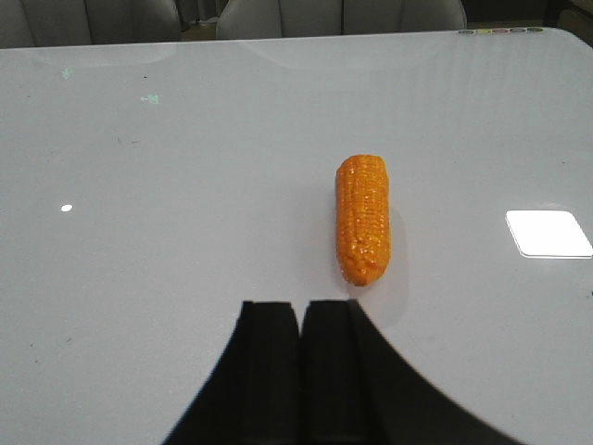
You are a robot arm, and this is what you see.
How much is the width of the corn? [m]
Approx. 0.04m

